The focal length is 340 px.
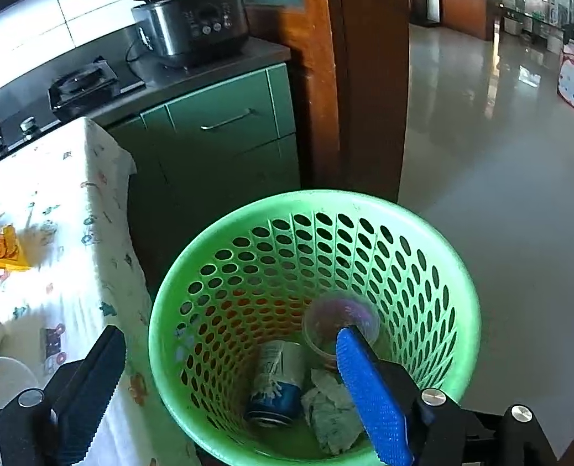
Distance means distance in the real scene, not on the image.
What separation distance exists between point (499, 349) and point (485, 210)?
27.33 inches

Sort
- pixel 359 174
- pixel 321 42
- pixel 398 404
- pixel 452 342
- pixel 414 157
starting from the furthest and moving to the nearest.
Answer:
pixel 414 157 > pixel 359 174 > pixel 321 42 > pixel 452 342 > pixel 398 404

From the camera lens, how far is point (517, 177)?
1555 millimetres

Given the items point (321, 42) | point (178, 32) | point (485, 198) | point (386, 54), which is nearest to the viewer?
point (178, 32)

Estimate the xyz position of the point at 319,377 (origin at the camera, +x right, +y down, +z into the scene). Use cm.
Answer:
(4.8, 18.5, 41.3)

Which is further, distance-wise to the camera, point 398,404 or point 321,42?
point 321,42

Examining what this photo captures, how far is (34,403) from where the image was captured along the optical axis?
0.057 meters

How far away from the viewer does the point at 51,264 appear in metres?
0.294

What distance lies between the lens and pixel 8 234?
0.974 ft

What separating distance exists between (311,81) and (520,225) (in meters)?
1.187

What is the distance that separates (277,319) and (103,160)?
390 mm

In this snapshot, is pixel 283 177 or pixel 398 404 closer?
pixel 398 404

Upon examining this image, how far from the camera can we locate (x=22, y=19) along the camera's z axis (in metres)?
0.707

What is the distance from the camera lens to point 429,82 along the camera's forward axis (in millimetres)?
2465

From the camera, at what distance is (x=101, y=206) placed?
0.383 meters

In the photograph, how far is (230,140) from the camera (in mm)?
849

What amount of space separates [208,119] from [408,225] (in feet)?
2.028

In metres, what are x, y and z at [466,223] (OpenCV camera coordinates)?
(0.800, -0.045, 1.361)

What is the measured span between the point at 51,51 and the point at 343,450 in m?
1.336

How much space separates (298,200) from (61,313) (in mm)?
258

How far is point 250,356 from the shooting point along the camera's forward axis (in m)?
0.434

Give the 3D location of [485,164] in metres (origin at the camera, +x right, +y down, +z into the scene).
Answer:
(1.127, -0.379, 1.648)

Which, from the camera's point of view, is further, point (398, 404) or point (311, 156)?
point (311, 156)
